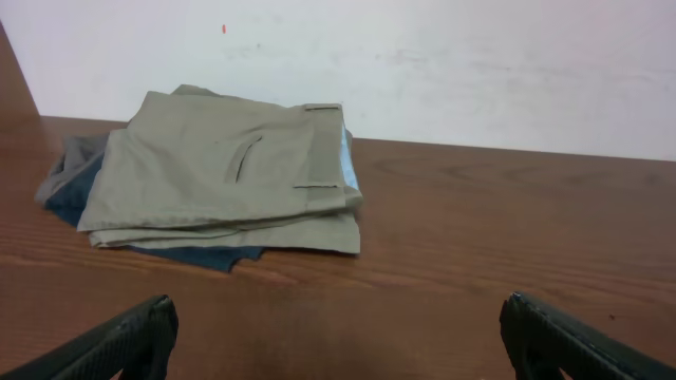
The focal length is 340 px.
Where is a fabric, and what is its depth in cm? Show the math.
Location: (226, 164)
Edge pixels: (103, 165), (343, 171)
Apparent size = sqrt((343 - 103)**2 + (171 - 165)**2) = 240 px
Physical size ~ 25.4 cm
Distance from the camera = focal length * physical size / apparent size = 340 * 25.4 / 240 = 36.0 cm
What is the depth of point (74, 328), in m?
0.265
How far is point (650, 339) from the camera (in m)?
0.293
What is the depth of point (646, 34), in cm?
51.3
